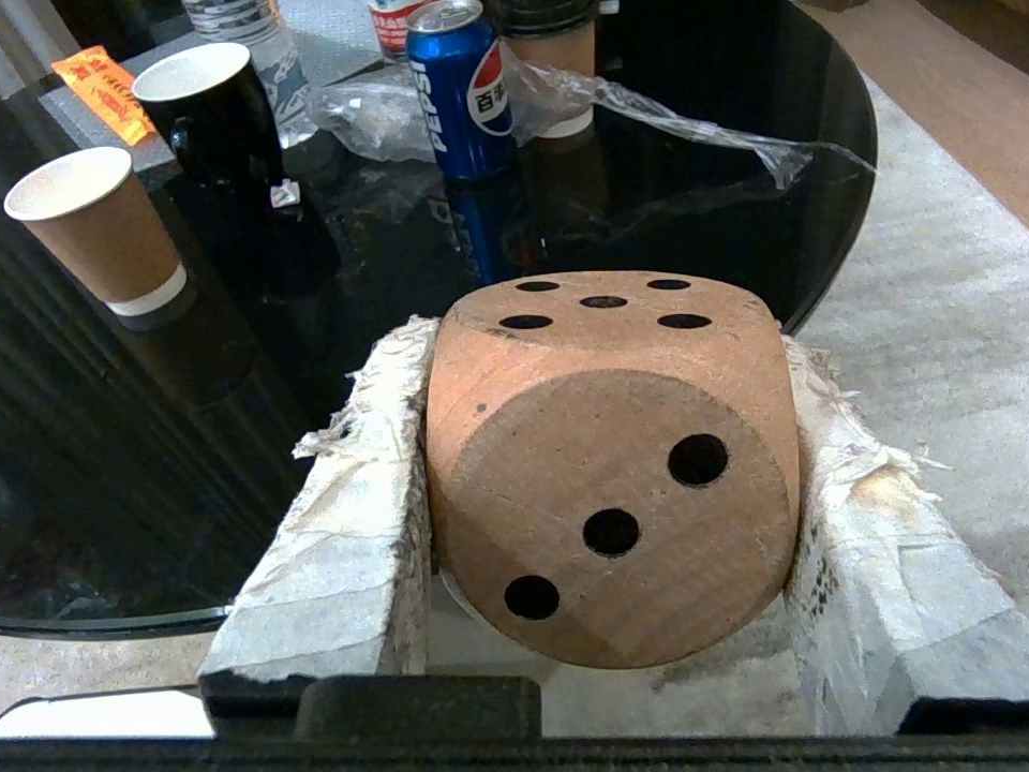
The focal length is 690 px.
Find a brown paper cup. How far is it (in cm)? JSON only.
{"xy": [95, 229], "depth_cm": 44.0}
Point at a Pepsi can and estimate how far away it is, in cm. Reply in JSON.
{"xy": [463, 95], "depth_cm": 49.5}
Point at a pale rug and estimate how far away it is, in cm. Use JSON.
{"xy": [987, 429], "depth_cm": 82.6}
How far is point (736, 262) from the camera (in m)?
0.45
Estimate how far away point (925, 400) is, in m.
0.86
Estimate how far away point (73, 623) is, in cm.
34.0
